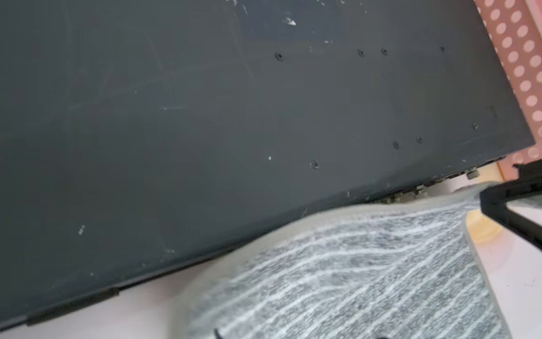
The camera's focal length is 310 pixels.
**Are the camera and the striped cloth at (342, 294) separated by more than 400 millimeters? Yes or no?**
no

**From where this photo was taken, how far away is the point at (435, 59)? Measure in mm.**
Measured from the camera, the point at (435, 59) is 251 millimeters away.

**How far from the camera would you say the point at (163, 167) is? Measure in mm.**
The point at (163, 167) appears at a camera distance of 156 millimeters.

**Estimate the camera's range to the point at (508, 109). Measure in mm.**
Looking through the camera, the point at (508, 109) is about 266 millimeters away.

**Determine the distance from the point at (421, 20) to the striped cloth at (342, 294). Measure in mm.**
The direct distance between the point at (421, 20) and the striped cloth at (342, 294) works out to 225 millimeters.

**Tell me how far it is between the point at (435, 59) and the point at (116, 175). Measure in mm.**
In the real scene, the point at (435, 59) and the point at (116, 175) are separated by 248 millimeters, point to point.

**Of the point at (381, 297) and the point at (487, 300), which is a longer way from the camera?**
Seen from the camera, of the point at (381, 297) and the point at (487, 300) the further one is the point at (487, 300).

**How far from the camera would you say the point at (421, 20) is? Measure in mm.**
The camera sees the point at (421, 20) at a depth of 259 millimeters.

